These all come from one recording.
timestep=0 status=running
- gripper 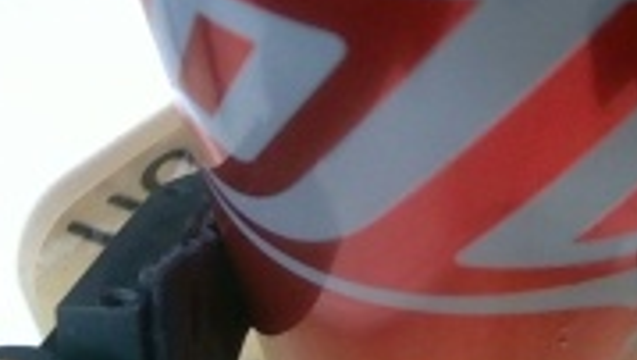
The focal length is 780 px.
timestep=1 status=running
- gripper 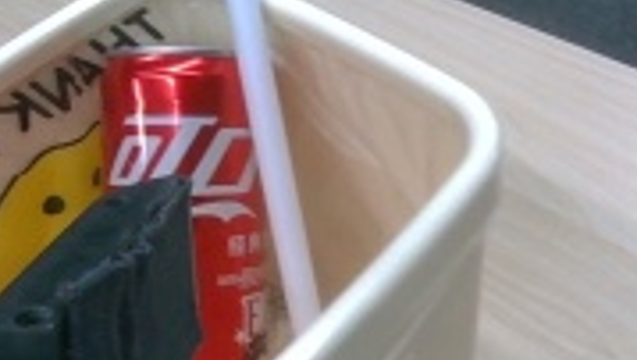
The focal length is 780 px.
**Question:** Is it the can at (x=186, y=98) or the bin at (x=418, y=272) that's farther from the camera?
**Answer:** The can

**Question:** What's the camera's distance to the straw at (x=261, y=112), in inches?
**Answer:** 9.7 inches

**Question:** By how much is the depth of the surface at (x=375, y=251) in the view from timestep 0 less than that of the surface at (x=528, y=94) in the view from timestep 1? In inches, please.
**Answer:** 14.3 inches

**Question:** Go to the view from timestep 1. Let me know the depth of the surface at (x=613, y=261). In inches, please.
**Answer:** 13.4 inches

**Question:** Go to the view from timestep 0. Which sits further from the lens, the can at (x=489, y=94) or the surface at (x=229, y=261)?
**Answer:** The surface at (x=229, y=261)

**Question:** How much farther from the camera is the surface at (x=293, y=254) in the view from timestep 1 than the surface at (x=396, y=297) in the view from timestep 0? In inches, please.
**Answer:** 7.4 inches

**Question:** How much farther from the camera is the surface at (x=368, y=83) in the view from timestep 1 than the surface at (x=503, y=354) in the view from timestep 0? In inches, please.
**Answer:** 6.8 inches

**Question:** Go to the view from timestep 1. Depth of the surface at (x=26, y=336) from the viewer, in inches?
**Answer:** 2.6 inches

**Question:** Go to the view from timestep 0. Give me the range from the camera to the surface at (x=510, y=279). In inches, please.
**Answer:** 2.4 inches

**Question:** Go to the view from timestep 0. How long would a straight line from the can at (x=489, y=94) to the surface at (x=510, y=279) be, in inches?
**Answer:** 0.8 inches

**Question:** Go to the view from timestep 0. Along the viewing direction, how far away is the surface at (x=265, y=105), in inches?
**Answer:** 2.1 inches

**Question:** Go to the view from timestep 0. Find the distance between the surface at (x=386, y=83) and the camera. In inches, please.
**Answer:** 1.9 inches

